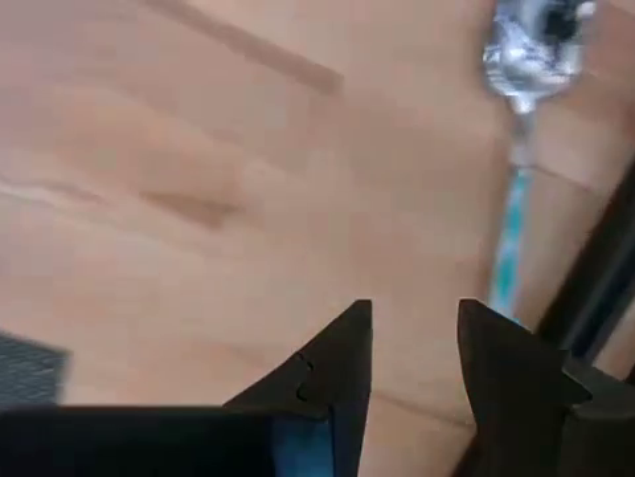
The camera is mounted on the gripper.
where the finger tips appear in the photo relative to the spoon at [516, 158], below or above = below
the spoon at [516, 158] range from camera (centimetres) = 18
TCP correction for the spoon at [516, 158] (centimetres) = right 5, then up 2
